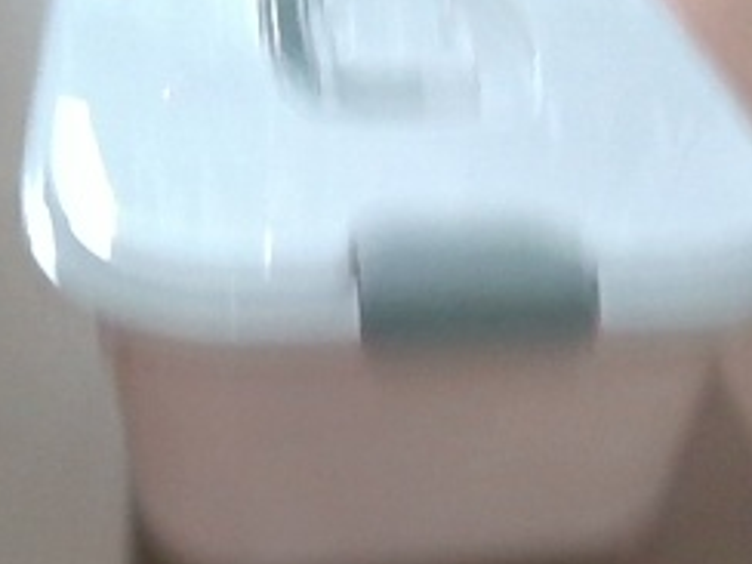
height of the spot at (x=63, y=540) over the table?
~0 cm

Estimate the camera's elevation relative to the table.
~33 cm

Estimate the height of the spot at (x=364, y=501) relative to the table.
~6 cm

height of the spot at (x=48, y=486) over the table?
~0 cm

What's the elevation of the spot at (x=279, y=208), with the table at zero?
~16 cm

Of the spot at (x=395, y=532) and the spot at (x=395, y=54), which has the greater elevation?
the spot at (x=395, y=54)

